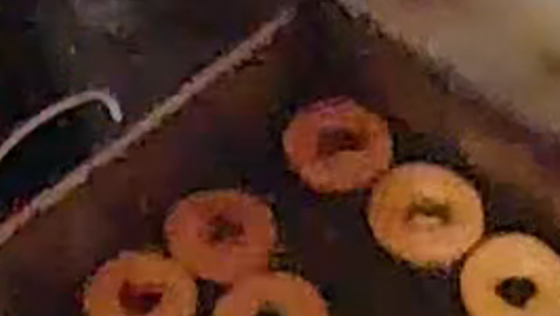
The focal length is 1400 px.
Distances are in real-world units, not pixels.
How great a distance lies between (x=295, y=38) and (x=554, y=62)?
6.89 inches

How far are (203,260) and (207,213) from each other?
3.3 cm

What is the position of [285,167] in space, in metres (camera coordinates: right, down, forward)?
(0.004, 0.007, 0.977)

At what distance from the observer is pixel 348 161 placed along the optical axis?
962 millimetres

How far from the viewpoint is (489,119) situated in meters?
0.928

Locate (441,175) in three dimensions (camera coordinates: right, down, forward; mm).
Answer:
(108, 12, 942)

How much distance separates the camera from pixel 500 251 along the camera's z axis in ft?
2.969

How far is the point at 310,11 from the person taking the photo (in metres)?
0.952

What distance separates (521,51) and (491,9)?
0.034 meters

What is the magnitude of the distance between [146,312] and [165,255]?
0.130 feet

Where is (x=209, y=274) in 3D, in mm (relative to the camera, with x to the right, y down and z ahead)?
(-46, 77, 916)

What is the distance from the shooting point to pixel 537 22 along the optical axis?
90.3 centimetres

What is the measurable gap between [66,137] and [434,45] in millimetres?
250

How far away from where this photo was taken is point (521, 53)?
911mm

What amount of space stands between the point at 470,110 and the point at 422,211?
74 mm

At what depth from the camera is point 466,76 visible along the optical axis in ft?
3.042

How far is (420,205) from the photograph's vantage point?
36.89 inches

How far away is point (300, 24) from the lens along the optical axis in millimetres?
955
